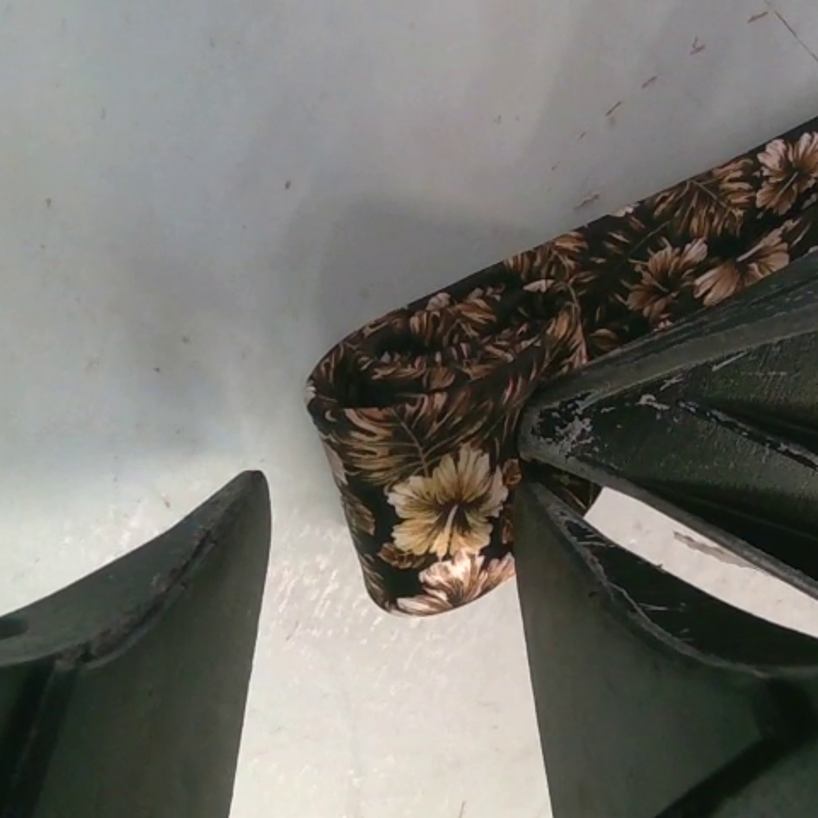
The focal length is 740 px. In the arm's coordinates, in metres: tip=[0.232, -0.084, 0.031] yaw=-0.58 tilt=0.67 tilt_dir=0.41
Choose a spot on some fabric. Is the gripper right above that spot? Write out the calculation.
Fabric: at (425, 384)
Where the gripper would land: (385, 497)
Gap right in the picture ~ 0.008 m
Gap up in the picture ~ 0.024 m
Picture right, in the arm's axes = (cos(yaw), sin(yaw)) = (cos(-0.58), sin(-0.58)) = (0.836, -0.548)
Picture up, in the arm's axes = (-sin(yaw), cos(yaw)) = (0.548, 0.836)
Move = gap right * picture right + gap up * picture up = 0.008 * (0.836, -0.548) + 0.024 * (0.548, 0.836) = (0.020, 0.016) m
Target = tip + move = (0.232, -0.084) + (0.020, 0.016) = (0.252, -0.068) m
Length of the move = sqrt(0.020**2 + 0.016**2) = 0.026 m
Lined up (within 0.02 m)? 0.026 >= 0.02, so no
